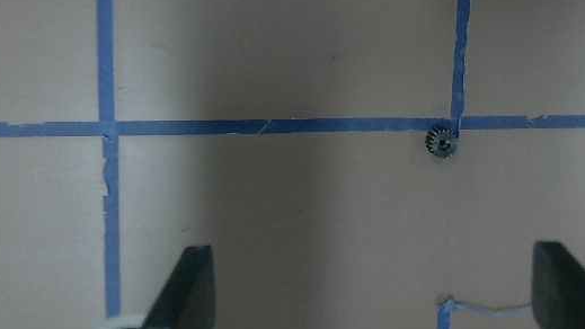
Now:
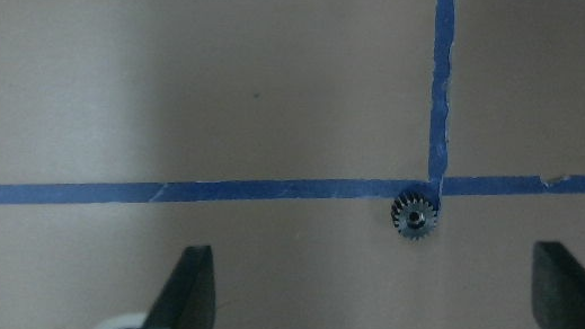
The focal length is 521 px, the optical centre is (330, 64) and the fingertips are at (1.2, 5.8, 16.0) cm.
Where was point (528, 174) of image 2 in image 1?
[519, 114]
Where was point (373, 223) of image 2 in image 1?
[413, 149]
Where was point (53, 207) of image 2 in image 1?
[189, 138]
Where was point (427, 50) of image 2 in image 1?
[451, 26]
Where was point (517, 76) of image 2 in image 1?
[513, 45]
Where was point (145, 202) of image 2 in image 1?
[255, 133]
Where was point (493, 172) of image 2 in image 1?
[495, 113]
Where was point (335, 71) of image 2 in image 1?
[386, 40]
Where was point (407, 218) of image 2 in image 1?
[438, 143]
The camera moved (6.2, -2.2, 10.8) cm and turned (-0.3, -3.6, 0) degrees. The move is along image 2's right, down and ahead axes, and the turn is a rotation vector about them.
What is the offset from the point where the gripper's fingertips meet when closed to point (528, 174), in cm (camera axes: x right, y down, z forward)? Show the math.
In image 1: (519, 114)
Lens distortion: small
Without the rotation = (519, 114) rotated by (0.3, 3.6, 0) degrees = (557, 112)
Disparity in y = 112 - 174 = -62 px
Pixels from centre = 112 - 64 = 48 px
Depth = (focal length * move down - pixels from centre * move ahead) / disparity = (521 * (-2.2) - 48 * 10.8) / (-62) = (-1146.2 - 518.4) / (-62) = -1664.6 / (-62) = 26.8 cm
Right of the camera = (x - centre x) * depth / focal length = (528 - 330) * 26.8 / 521 = 10.2 cm
Down from the camera = (y - centre y) * depth / focal length = (174 - 64) * 26.8 / 521 = 5.7 cm
From the fingertips = (right, down, depth) - fingertips = (10.2, 5.7, 26.8) - (1.2, 5.8, 16.0) = (9.0, -0.1, 10.8) cm
If I closed now, would that point be between the fingertips? no
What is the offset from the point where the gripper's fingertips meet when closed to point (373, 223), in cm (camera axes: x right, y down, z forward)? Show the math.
In image 1: (413, 149)
Lens distortion: small
Without the rotation = (413, 149) rotated by (0.3, 3.6, 0) degrees = (447, 147)
Disparity in y = 147 - 223 = -76 px
Pixels from centre = 147 - 64 = 83 px
Depth = (focal length * move down - pixels from centre * move ahead) / disparity = (521 * (-2.2) - 83 * 10.8) / (-76) = (-1146.2 - 896.4) / (-76) = -2042.6 / (-76) = 26.9 cm
Right of the camera = (x - centre x) * depth / focal length = (373 - 330) * 26.9 / 521 = 2.2 cm
Down from the camera = (y - centre y) * depth / focal length = (223 - 64) * 26.9 / 521 = 8.2 cm
From the fingertips = (right, down, depth) - fingertips = (2.2, 8.2, 26.9) - (1.2, 5.8, 16.0) = (1.0, 2.4, 10.9) cm
If I closed now, would that point be between the fingertips? no
